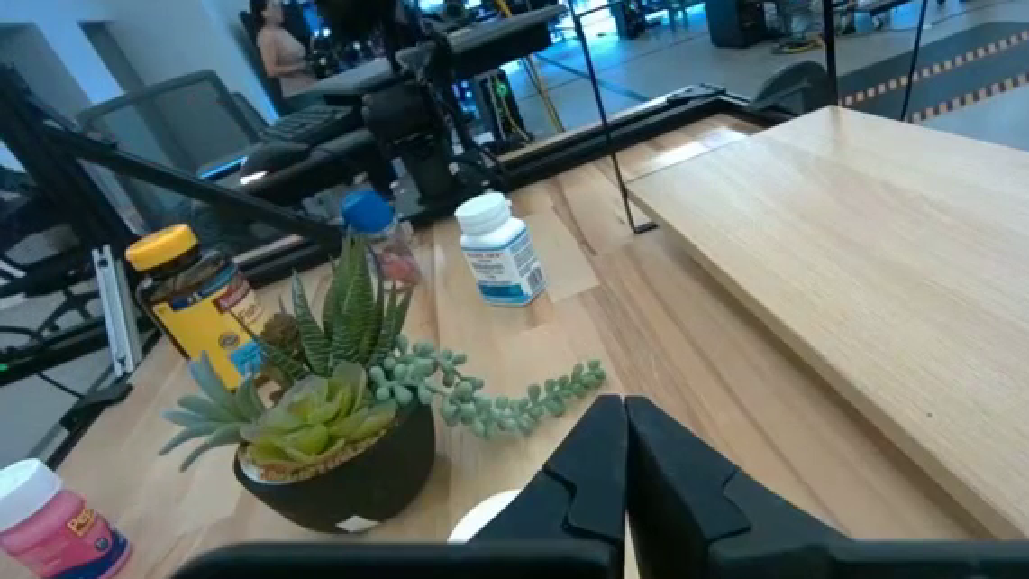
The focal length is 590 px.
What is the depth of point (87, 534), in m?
0.333
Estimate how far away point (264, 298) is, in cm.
67.8
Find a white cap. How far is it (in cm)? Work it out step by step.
Pixel: (487, 211)
Endpoints: (460, 223), (508, 204)
Apparent size = √((508 − 460)² + (223 − 204)²) = 52 px
Actual size ≈ 3.9 cm
Depth = focal length × actual size / apparent size = 590 × 3.9 / 52 = 44.2 cm
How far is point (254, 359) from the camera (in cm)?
48.1
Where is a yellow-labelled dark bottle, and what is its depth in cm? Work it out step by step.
Pixel: (193, 293)
Endpoints: (164, 333), (238, 270)
Apparent size = √((238 − 164)² + (333 − 270)²) = 97 px
Actual size ≈ 7.2 cm
Depth = focal length × actual size / apparent size = 590 × 7.2 / 97 = 43.8 cm
